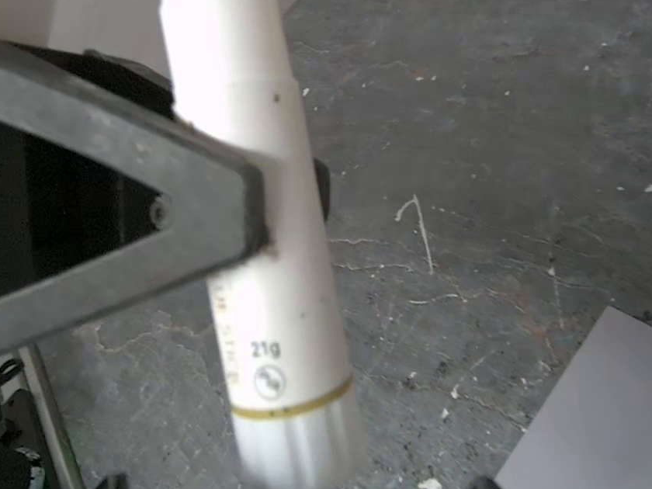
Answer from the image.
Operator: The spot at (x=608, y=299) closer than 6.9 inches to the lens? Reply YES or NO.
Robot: NO.
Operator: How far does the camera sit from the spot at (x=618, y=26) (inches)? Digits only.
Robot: 16.0
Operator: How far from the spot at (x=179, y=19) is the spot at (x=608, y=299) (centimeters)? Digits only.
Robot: 30.1
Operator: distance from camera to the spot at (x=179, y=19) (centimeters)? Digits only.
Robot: 9.2
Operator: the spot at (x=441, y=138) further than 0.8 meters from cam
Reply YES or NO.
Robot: NO.
